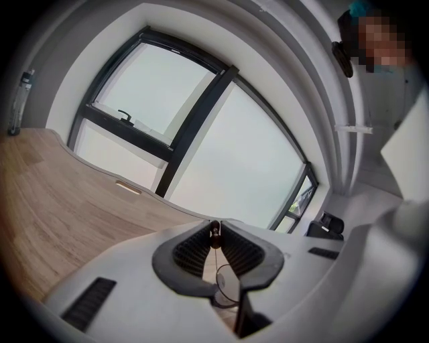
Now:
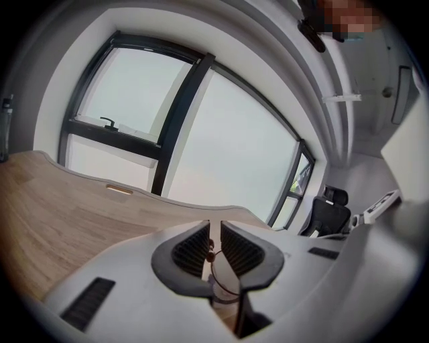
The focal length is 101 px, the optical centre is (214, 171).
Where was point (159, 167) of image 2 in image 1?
[168, 169]
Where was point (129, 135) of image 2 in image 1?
[143, 133]
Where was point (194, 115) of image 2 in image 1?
[210, 124]
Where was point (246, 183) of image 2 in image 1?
[247, 197]
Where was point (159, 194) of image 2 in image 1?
[163, 196]
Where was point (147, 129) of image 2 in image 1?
[162, 130]
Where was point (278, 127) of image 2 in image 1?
[287, 147]
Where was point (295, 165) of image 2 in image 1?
[298, 186]
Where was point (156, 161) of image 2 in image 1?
[166, 163]
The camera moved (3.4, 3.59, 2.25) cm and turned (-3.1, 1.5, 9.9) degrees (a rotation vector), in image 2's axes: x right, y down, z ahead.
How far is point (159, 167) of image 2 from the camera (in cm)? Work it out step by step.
Match in image 1: (168, 169)
Lens distortion: small
Corrected for the turn = (168, 169) rotated by (3.1, -1.5, -9.9) degrees = (165, 172)
Shift in x = 165 - 159 = 6 px, too small to triangulate
Depth: about 63.4 cm
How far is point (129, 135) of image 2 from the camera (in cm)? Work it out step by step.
Match in image 1: (143, 133)
Lens distortion: too large to triangulate
Depth: about 56.0 cm
